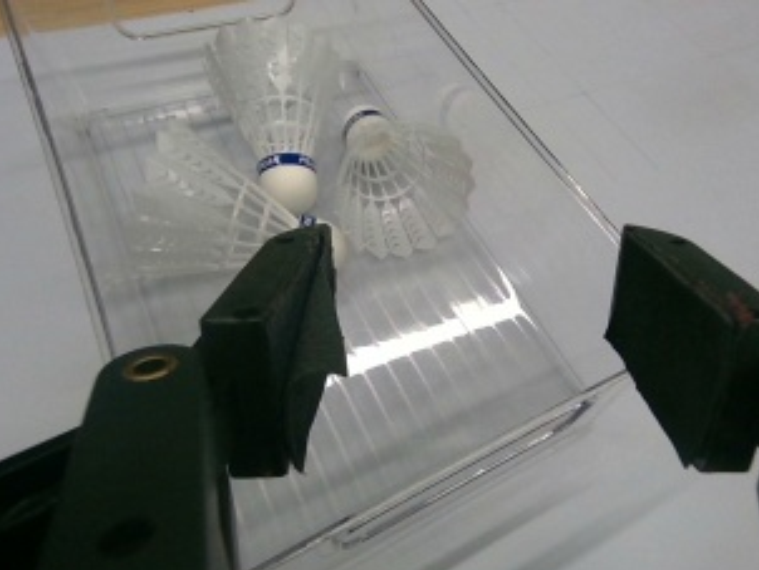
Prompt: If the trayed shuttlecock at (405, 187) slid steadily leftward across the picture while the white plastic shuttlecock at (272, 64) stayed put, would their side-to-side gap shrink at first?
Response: yes

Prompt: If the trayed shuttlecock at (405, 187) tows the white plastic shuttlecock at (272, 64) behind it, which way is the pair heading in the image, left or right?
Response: right

